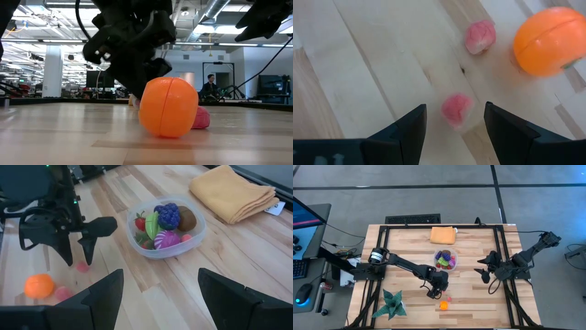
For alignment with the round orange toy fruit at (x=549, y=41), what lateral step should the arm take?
right by 2.7 in

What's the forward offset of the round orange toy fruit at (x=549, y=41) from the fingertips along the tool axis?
0.5 in

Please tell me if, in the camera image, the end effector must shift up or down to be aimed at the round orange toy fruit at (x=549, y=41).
up

